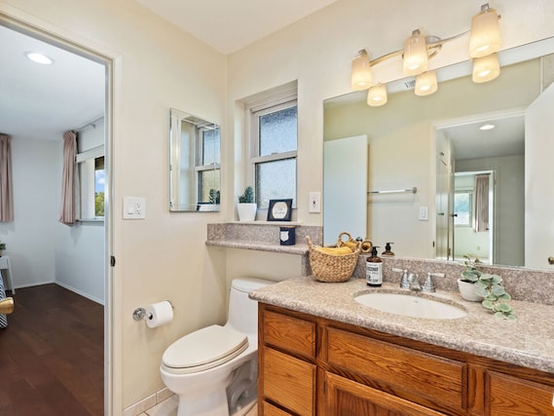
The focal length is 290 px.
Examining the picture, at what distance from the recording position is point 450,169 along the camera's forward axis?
133 cm

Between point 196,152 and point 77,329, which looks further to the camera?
point 77,329

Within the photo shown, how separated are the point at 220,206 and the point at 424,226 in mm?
1407

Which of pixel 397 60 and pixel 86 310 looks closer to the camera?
pixel 397 60

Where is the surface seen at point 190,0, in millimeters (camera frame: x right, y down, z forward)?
(-499, -1199, 1671)

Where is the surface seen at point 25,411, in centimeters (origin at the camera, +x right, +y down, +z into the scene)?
(-153, 124, 180)

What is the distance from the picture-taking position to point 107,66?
1.63 m

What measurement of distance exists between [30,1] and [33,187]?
4.46 metres

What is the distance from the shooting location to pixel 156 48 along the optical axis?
181 centimetres

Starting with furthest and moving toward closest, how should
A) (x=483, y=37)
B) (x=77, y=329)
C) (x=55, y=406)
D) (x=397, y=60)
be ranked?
(x=77, y=329) > (x=55, y=406) > (x=397, y=60) > (x=483, y=37)

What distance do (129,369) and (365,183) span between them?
5.60 ft

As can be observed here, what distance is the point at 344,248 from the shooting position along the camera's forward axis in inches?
57.1

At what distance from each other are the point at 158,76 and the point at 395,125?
1457mm

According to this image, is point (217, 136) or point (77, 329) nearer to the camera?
point (217, 136)

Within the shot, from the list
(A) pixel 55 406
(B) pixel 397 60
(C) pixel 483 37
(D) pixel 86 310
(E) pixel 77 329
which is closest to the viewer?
(C) pixel 483 37

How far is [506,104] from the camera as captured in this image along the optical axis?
1.19 metres

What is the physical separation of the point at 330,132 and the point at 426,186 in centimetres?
62

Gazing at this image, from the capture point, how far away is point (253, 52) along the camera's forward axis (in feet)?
6.80

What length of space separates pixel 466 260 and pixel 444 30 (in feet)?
3.52

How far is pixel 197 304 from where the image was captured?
2020 millimetres

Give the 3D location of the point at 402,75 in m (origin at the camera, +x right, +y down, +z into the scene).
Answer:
(0.64, -0.67, 1.43)

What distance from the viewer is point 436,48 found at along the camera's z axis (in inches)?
52.2

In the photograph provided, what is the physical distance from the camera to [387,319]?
0.94 m
